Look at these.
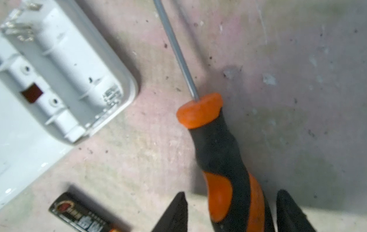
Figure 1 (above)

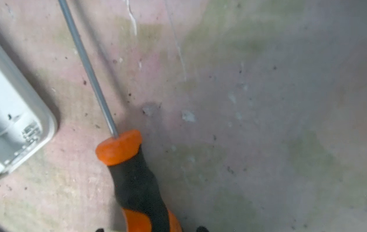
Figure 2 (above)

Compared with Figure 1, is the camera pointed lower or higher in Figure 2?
Higher.
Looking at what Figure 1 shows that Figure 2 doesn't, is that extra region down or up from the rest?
Down.
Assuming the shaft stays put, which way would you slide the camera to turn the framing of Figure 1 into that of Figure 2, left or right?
Right.
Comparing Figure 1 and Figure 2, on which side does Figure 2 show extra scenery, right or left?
Right.
